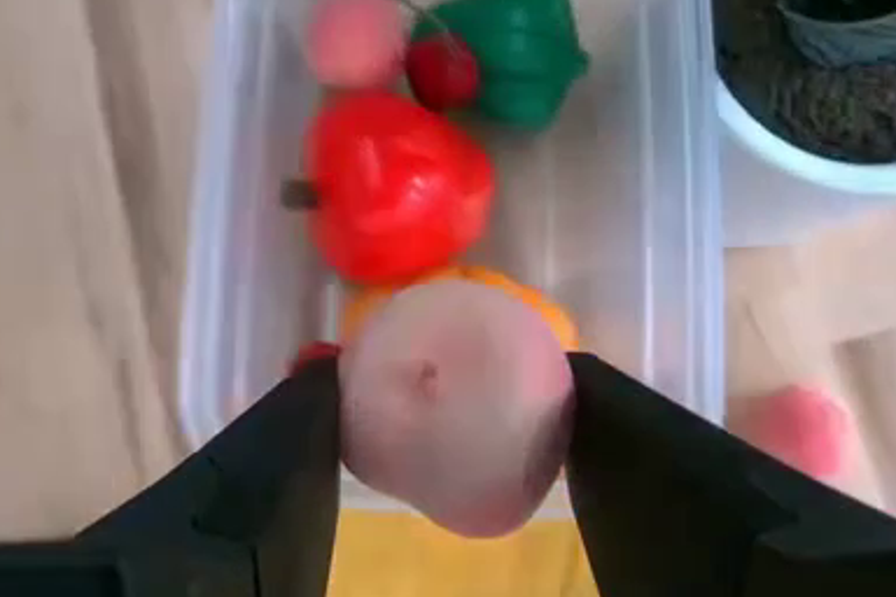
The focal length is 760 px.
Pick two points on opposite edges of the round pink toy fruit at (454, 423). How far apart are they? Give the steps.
True size ≈ 3.5 cm
Edge pixels: (450, 529), (460, 273)
Size in the image = √((460 - 450)² + (529 - 273)²) = 256 px
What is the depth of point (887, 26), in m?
0.157
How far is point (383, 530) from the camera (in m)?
0.234
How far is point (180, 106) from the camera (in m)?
0.274
